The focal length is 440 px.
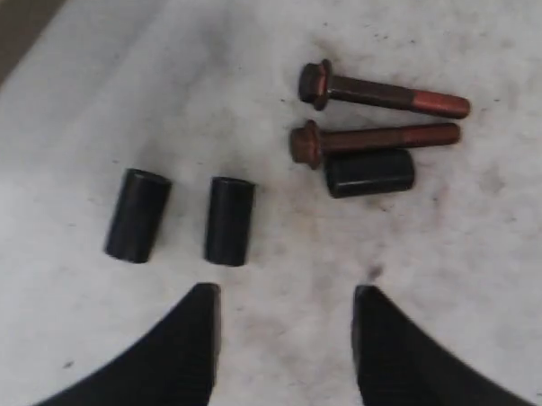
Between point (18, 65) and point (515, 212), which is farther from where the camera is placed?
point (515, 212)

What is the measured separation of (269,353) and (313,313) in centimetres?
2.6

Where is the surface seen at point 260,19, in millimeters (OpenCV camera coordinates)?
(-4, -74, 178)

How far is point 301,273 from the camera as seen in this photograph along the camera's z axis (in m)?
0.195

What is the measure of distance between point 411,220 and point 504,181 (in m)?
0.047

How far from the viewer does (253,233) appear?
19.0 cm

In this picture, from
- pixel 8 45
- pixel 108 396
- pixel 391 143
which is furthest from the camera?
pixel 391 143

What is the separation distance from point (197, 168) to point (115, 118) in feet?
0.122

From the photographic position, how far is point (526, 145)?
19.9 centimetres

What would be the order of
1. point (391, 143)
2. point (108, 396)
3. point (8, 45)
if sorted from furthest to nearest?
1. point (391, 143)
2. point (8, 45)
3. point (108, 396)

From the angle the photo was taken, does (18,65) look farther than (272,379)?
No

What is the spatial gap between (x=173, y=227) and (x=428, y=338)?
122 millimetres

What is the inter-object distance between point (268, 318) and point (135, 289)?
0.058m

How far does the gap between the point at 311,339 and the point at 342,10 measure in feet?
0.467

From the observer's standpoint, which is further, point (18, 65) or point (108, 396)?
point (18, 65)

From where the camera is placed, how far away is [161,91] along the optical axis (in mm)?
177

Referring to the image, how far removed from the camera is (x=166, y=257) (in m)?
0.187

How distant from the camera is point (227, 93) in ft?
0.592

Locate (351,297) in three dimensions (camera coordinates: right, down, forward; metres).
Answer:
(0.036, 0.042, 0.199)

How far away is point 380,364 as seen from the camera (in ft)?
0.304

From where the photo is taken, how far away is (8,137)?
173 millimetres

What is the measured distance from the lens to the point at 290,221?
0.191 meters

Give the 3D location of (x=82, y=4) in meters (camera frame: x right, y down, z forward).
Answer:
(-0.072, -0.076, 0.170)
